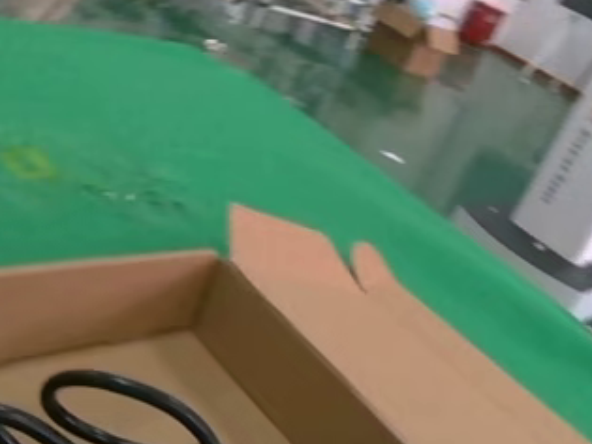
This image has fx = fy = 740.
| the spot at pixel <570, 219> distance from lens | 236.7 cm. |
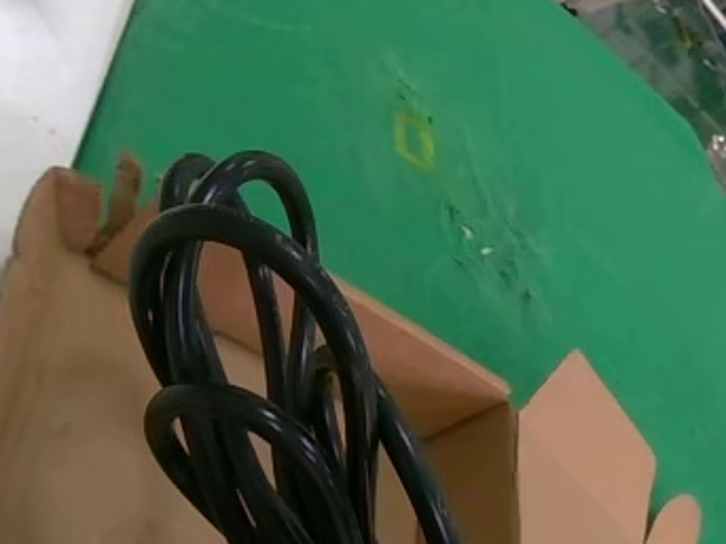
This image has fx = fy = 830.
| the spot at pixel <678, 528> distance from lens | 48.6 cm. |
